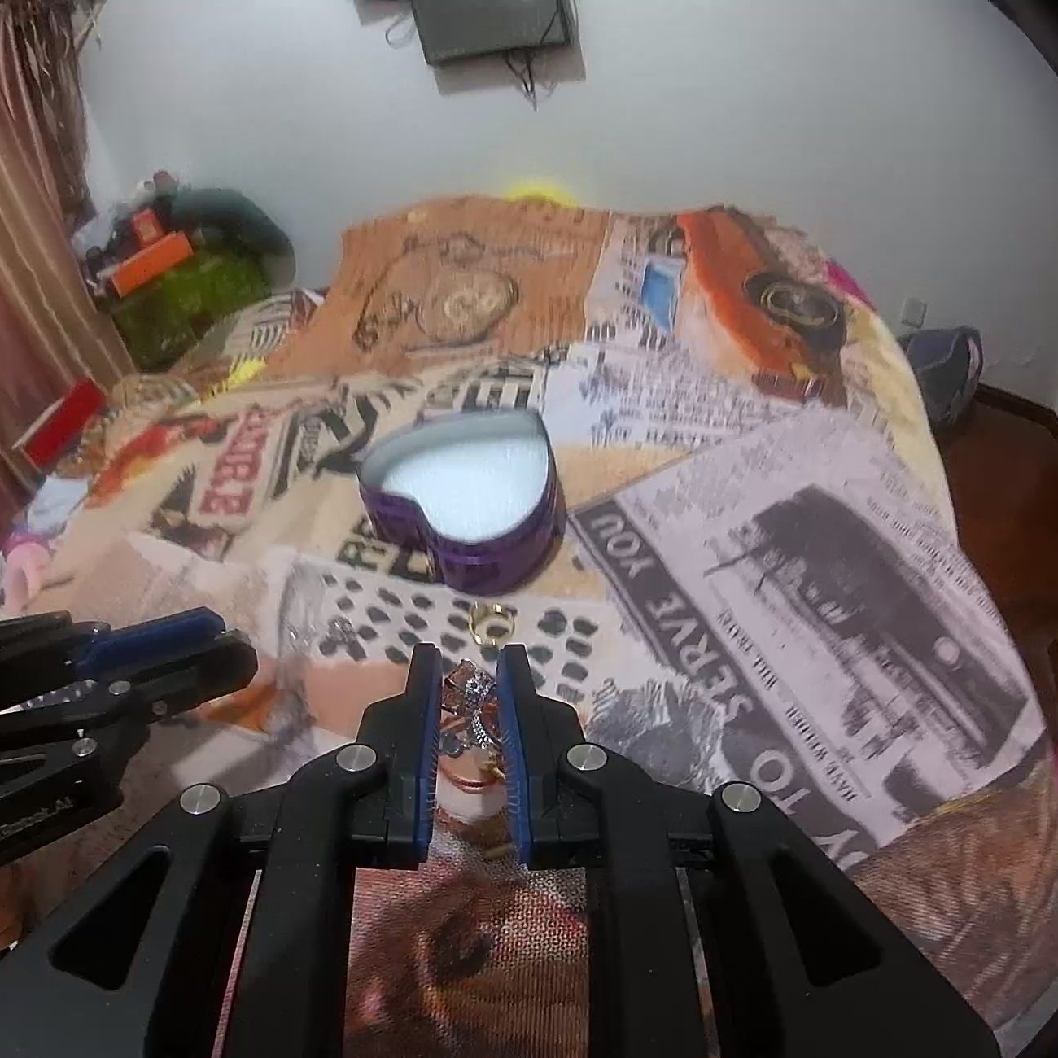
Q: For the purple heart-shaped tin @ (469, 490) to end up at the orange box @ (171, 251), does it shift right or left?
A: left
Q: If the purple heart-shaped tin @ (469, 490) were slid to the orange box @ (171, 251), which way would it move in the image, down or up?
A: up
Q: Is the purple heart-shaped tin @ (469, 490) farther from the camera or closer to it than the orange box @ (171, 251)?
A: closer
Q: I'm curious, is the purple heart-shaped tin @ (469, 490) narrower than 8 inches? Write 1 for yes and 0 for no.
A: 1
